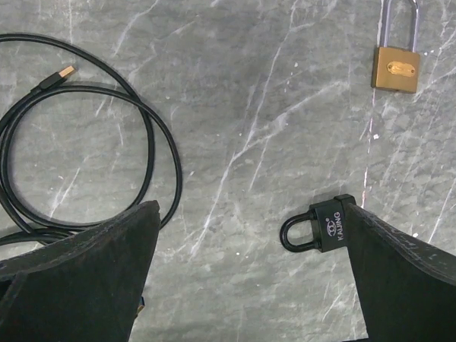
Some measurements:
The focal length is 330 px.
Prompt: What is the distance that the fingertips are from the black padlock at (324,215)? Report lengths in cm.
Response: 21.5 centimeters

Prompt: You're trying to reach the brass padlock at (396,68). Move left or right?
Response: Right

Prompt: Would the brass padlock at (396,68) remain out ahead of the end effector after it moves 20 centimeters forward?
Response: Yes

Prompt: What's the approach distance from the fingertips to the shackle at (416,7)? Report lengths in cm.
Response: 31.5 centimeters

